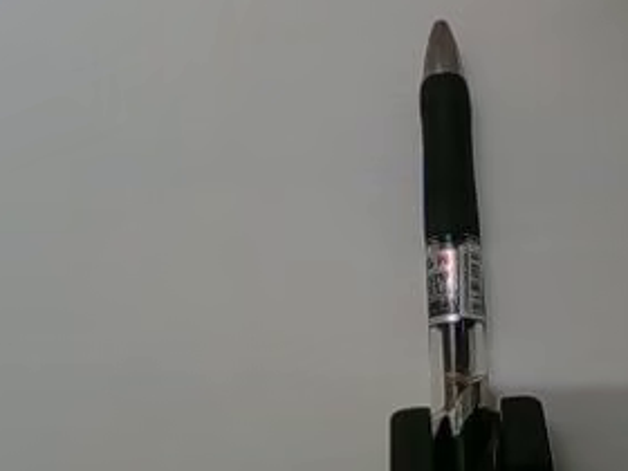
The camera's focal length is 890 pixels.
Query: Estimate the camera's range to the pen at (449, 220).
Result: Approximately 18.6 centimeters.
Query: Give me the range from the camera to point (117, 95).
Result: Approximately 21.9 centimeters.
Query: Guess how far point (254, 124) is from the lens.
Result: Approximately 21.0 centimeters.
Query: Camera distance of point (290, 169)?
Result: Approximately 20.6 centimeters.
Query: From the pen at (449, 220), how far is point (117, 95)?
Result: Approximately 8.8 centimeters.
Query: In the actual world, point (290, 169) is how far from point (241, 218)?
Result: Approximately 1.6 centimeters.
